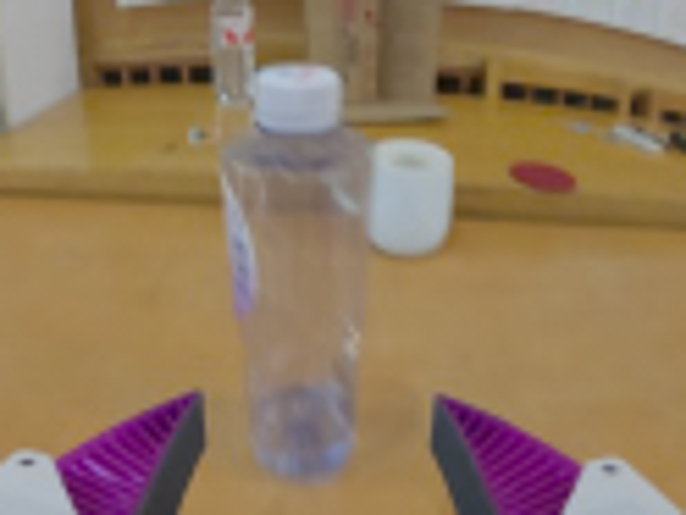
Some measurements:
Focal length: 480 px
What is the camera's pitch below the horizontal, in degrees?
33°.
